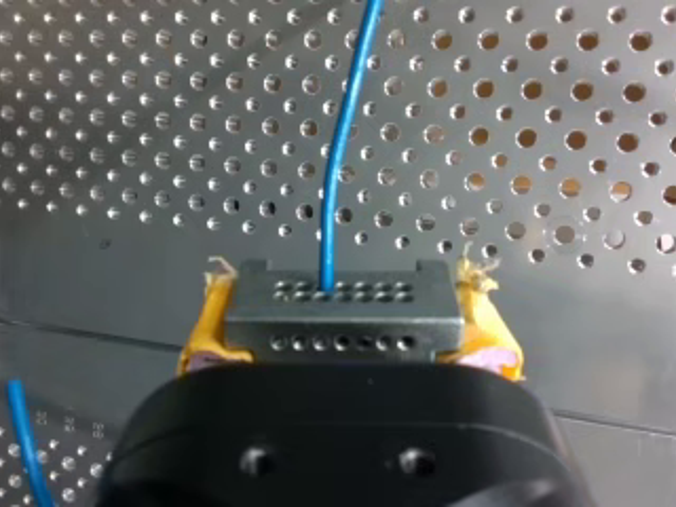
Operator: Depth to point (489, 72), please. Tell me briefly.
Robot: Point (489, 72) is at a depth of 0.28 meters.
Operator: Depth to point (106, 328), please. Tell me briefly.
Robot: Point (106, 328) is at a depth of 0.35 meters.
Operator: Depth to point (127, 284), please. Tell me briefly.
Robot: Point (127, 284) is at a depth of 0.35 meters.
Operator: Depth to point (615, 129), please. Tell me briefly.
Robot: Point (615, 129) is at a depth of 0.26 meters.
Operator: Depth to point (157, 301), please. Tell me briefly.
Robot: Point (157, 301) is at a depth of 0.34 meters.
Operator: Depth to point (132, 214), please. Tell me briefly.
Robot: Point (132, 214) is at a depth of 0.34 meters.
